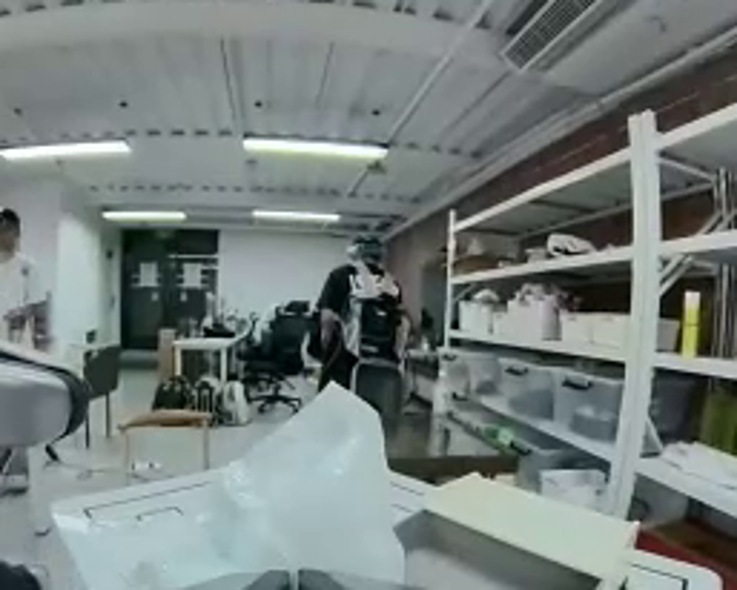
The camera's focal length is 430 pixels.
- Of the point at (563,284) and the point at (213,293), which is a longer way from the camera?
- the point at (213,293)
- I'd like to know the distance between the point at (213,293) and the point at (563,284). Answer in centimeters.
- about 417 centimeters
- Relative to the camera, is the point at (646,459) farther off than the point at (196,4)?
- no
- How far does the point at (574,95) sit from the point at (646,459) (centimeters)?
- about 288 centimeters
